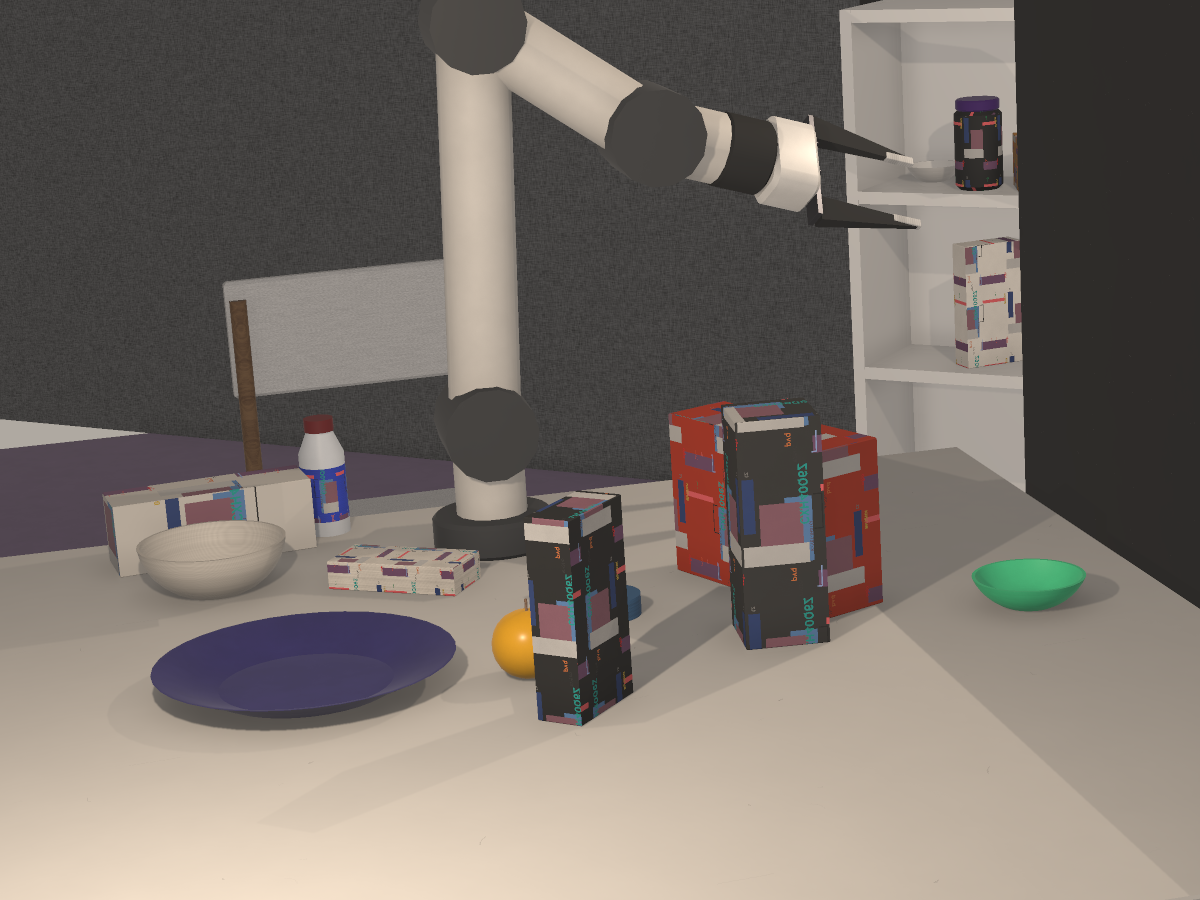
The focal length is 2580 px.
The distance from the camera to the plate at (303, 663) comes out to 2.22 metres.
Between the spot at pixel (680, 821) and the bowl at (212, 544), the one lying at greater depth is the bowl at (212, 544).
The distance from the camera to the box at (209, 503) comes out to 2.53 metres.
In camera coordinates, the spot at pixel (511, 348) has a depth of 2.48 metres.
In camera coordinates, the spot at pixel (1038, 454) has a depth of 2.80 metres.
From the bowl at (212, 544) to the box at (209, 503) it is 0.05 metres.
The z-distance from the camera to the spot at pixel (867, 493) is 2.26 metres.
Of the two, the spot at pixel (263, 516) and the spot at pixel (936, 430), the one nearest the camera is the spot at pixel (263, 516).
